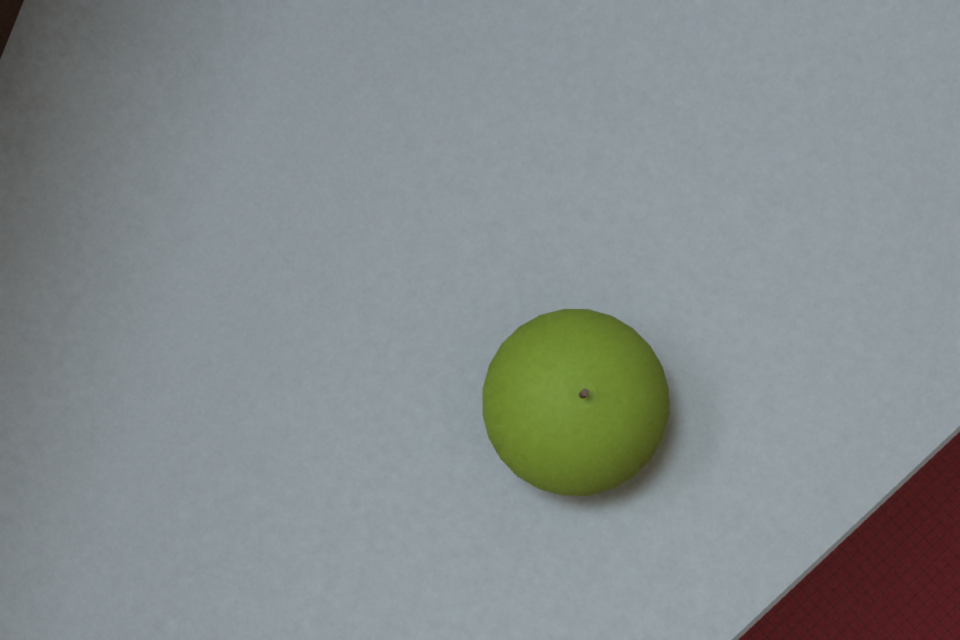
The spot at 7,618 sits 0.475 metres from the camera.
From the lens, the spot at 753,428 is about 0.488 metres away.
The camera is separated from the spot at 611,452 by 0.431 metres.
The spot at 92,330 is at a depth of 0.491 metres.
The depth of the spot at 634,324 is 0.493 metres.
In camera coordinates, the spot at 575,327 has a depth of 0.439 metres.
